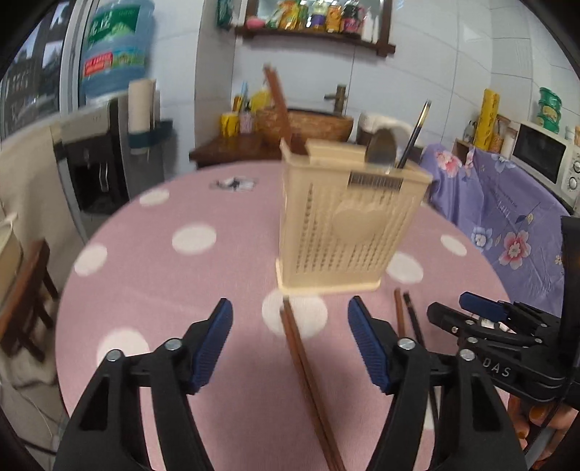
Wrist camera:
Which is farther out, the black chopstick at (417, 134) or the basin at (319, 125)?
the basin
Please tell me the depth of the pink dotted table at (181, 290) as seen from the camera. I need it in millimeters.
The pink dotted table at (181, 290) sits about 236 mm away.
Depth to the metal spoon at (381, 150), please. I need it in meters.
Roughly 0.214 m.
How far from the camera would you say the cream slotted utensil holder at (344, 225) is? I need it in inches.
The depth is 7.7 in.
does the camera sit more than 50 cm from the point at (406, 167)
no
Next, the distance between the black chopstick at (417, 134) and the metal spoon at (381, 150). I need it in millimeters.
Somewhere around 53 mm.
